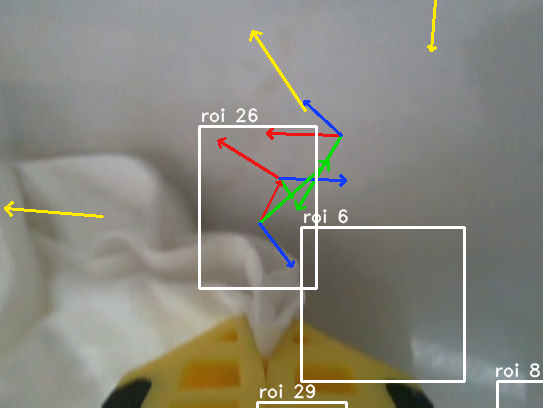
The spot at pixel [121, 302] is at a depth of 134 millimeters.
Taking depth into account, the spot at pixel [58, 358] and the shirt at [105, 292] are 45 millimeters apart.
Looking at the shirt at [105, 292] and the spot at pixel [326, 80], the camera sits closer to the spot at pixel [326, 80].
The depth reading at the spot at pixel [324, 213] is 111 millimeters.
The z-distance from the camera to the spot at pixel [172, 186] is 139 millimeters.
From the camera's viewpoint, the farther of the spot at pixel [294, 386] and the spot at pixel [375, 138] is the spot at pixel [375, 138].
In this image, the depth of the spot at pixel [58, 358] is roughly 153 millimeters.
